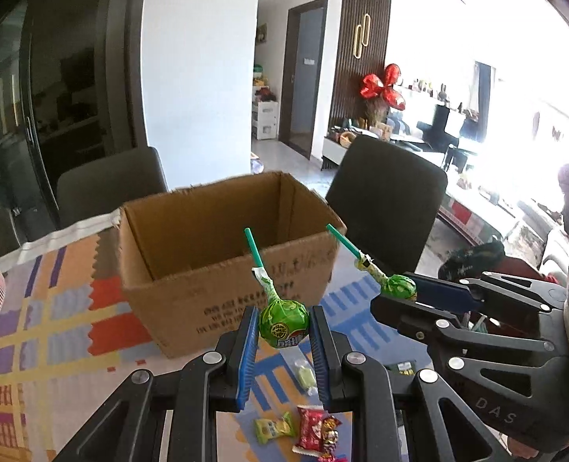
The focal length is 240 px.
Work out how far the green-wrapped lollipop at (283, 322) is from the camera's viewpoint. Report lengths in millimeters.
110 millimeters.
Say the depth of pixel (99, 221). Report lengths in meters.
0.479 meters.
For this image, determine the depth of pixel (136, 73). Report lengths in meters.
0.837 meters.
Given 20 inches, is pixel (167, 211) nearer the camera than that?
Yep.
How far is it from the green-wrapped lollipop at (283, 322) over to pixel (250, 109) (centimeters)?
138.5 centimeters.
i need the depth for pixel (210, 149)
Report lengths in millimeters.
1298 millimeters.
